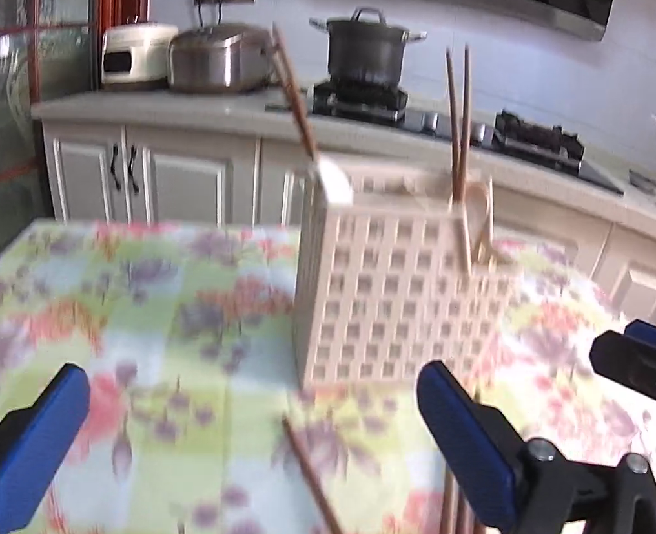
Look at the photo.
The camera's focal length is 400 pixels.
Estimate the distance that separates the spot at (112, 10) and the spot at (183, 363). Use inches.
Close to 61.9in.
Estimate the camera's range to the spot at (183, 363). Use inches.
Looks like 11.2in.
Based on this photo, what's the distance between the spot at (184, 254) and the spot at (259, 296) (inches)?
~4.5in
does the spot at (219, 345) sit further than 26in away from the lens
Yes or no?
no
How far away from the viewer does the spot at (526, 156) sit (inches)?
It's roughly 29.5in from the lens.
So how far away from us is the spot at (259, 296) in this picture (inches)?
Maybe 14.9in.
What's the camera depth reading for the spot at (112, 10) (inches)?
Looks like 45.8in.
